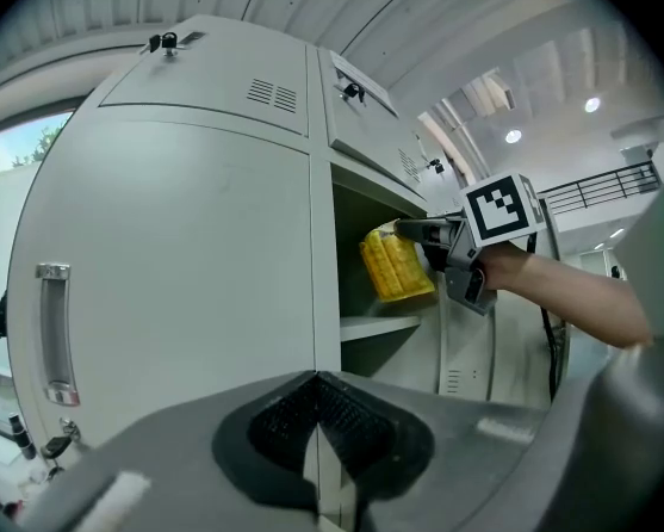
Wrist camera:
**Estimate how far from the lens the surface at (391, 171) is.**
28.7 centimeters

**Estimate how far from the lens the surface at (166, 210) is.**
10.2 centimeters

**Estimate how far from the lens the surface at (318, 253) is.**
17.5 centimeters

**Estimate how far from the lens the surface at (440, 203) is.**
41.6 centimeters

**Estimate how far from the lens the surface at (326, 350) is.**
15.8 centimeters

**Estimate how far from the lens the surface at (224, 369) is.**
10.5 centimeters

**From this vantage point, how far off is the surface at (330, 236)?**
18.8 centimeters

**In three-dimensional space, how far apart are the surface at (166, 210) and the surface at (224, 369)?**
12.9 centimeters

